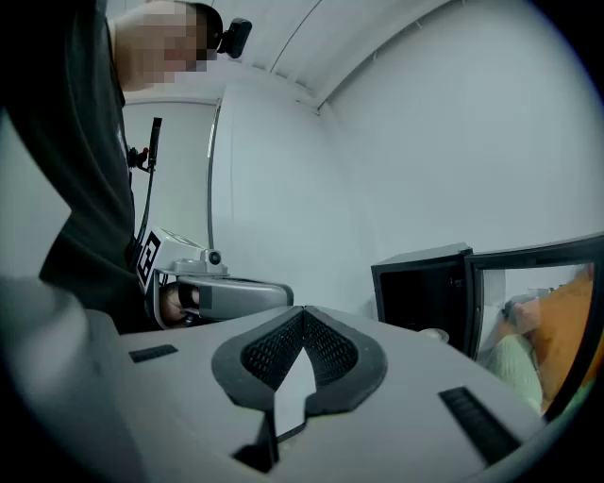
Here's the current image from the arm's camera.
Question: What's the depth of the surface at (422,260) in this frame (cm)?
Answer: 39.6 cm

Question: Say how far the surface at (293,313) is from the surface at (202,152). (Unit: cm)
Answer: 112.1 cm

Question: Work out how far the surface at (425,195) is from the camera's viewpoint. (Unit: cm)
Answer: 73.6 cm

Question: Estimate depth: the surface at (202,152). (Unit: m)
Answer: 0.742 m

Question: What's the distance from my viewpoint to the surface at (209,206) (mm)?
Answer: 601 mm

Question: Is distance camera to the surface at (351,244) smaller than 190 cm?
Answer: yes

